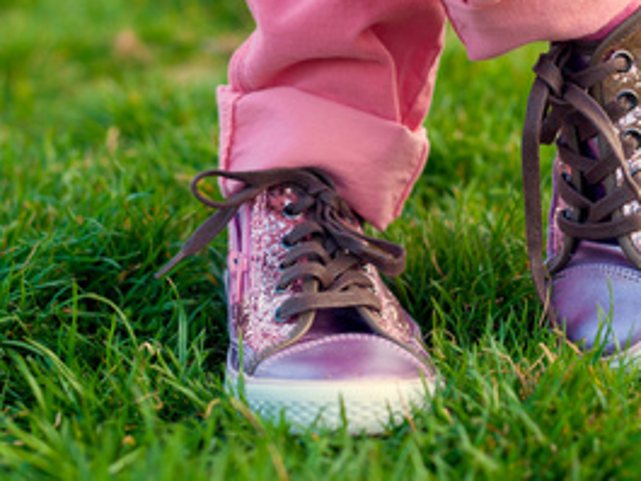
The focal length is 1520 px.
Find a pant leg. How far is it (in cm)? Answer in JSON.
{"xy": [330, 51], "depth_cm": 55.3}
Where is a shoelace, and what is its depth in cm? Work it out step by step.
Position in the image: (586, 172)
Edge pixels: (547, 313), (572, 44)
Size in the image = sqrt((572 - 547)^2 + (313 - 44)^2) = 270 px
Actual size: about 9.8 cm
Distance from the camera = focal length * actual size / size in the image = 1520 * 9.8 / 270 = 55.2 cm
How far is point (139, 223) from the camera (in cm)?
60.9
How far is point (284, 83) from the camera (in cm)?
57.3
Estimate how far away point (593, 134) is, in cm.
55.7
